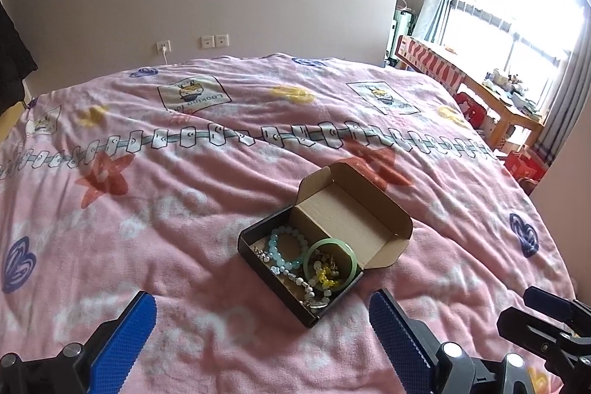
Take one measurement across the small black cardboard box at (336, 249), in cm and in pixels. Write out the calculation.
True size ≈ 14.8 cm
Endpoints: (295, 200), (360, 277)
Size in pixels = √((360 − 295)² + (277 − 200)²) = 101 px
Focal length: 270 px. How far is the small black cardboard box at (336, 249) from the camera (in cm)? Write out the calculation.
Depth = focal length × true size / size in pixels = 270 × 14.8 / 101 = 39.6 cm
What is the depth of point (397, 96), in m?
0.675
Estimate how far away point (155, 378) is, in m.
0.275
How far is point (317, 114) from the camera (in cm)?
54.9
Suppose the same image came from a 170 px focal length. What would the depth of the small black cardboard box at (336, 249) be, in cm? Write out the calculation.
Depth = focal length × true size / size in pixels = 170 × 14.8 / 101 = 24.9 cm
